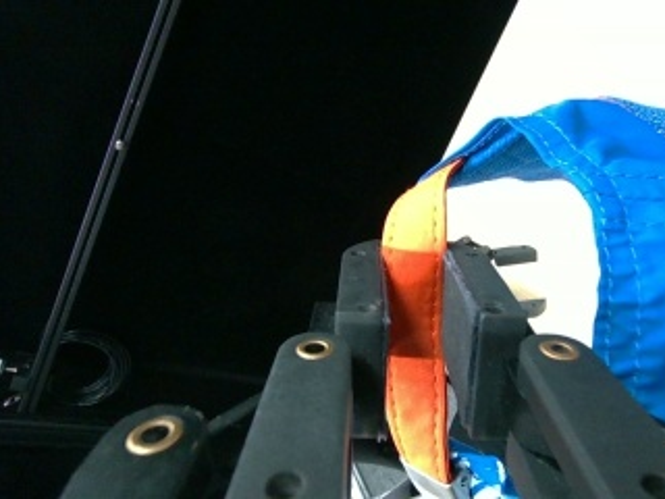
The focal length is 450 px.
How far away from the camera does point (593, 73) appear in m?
0.455

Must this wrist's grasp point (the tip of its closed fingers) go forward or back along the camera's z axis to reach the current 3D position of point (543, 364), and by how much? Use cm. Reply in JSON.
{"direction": "back", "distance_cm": 4.7}

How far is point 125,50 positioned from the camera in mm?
1023

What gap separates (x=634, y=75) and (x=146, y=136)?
1020mm

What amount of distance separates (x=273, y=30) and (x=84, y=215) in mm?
637

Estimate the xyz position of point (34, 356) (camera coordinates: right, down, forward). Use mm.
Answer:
(-761, 275, 1224)

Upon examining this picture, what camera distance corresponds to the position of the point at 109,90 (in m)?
1.042

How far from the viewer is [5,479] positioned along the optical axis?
1178 millimetres

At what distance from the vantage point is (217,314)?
4.503 ft

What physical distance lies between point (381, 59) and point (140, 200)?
0.735 meters

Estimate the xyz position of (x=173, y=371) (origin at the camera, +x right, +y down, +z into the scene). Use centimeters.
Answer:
(-47.4, 36.6, 140.3)

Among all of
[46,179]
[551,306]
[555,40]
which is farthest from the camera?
[46,179]

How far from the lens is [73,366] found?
1.318m

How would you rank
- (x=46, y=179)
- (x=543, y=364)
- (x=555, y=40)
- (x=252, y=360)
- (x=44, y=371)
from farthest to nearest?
1. (x=252, y=360)
2. (x=44, y=371)
3. (x=46, y=179)
4. (x=555, y=40)
5. (x=543, y=364)

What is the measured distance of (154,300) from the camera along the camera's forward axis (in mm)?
1290

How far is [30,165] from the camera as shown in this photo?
1.054 metres

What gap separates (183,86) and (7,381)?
87.0 cm

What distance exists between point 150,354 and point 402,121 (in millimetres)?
1003

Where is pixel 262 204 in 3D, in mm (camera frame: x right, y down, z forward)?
(-189, -124, 1279)

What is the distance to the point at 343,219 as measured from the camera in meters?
1.378

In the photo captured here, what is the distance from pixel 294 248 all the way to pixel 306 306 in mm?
209

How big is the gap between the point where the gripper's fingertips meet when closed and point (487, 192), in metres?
0.474

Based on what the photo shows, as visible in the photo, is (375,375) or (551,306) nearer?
(375,375)

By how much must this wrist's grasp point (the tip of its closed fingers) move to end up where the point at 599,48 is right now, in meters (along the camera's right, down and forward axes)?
(0.267, -0.222, 0.346)

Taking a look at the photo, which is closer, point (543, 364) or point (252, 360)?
point (543, 364)

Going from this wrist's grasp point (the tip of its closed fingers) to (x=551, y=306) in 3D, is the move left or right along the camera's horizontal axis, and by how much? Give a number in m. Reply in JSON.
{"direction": "right", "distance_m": 0.194}

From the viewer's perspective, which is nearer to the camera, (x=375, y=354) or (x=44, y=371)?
(x=375, y=354)
